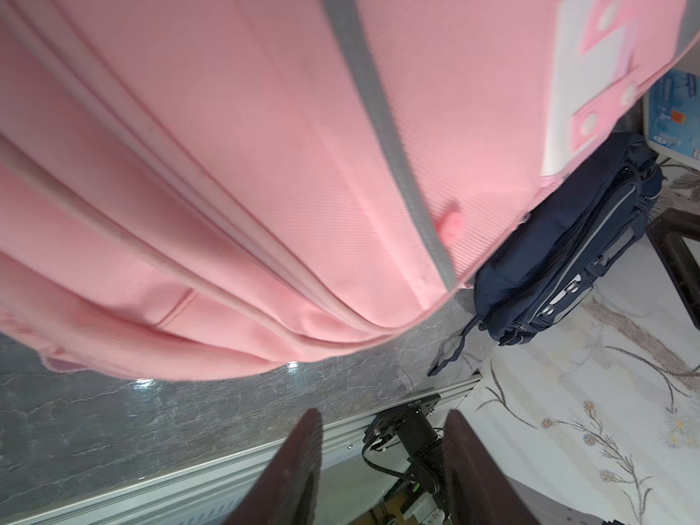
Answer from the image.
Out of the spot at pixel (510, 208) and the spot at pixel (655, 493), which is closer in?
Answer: the spot at pixel (510, 208)
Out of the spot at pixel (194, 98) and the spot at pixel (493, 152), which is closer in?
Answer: the spot at pixel (194, 98)
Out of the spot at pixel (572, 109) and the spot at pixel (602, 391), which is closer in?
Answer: the spot at pixel (572, 109)
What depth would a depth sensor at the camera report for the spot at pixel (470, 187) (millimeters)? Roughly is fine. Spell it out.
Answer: one hundred thirty-four millimetres
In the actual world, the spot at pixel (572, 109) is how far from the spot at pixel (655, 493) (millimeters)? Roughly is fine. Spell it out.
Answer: seven hundred sixty-two millimetres
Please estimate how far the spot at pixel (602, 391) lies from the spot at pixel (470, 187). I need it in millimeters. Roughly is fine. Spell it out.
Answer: seven hundred twenty-two millimetres
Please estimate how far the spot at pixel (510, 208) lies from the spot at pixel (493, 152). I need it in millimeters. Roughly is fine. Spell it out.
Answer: forty-five millimetres
